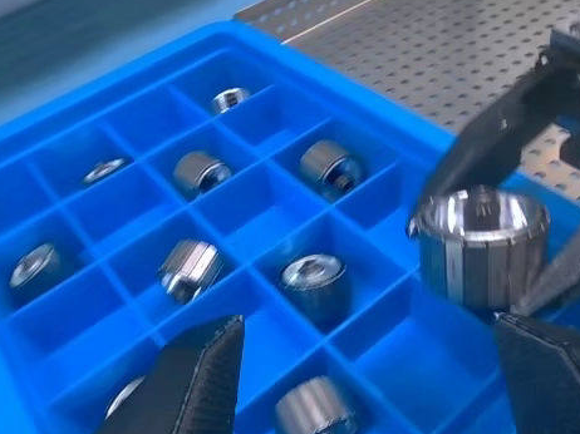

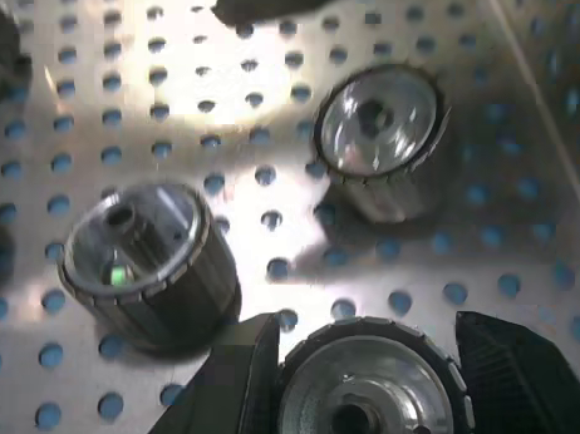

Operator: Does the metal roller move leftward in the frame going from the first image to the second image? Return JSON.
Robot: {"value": "yes"}
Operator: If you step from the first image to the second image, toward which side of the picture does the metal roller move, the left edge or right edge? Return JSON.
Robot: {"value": "left edge"}
